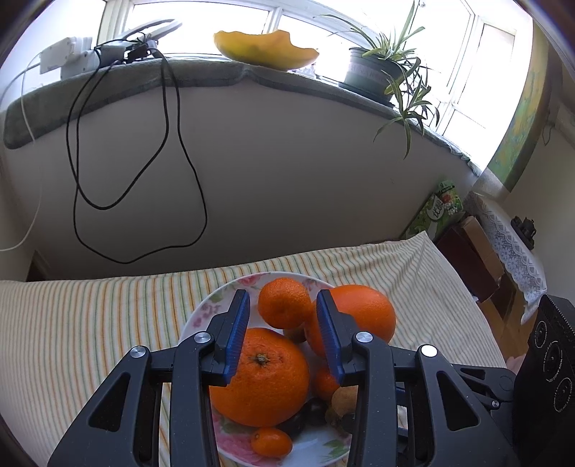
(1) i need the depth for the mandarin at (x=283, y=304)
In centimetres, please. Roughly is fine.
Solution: Depth: 13 cm.
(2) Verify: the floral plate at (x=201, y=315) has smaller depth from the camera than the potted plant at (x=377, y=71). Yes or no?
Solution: yes
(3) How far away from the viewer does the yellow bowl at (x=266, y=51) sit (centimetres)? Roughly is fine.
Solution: Somewhere near 23 cm.
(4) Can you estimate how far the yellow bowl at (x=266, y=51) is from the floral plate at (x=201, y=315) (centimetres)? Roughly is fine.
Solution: Roughly 34 cm.
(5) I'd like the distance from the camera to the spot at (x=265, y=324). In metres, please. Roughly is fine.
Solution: 0.19 m, roughly.
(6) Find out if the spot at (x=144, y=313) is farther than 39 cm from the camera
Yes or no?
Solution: no
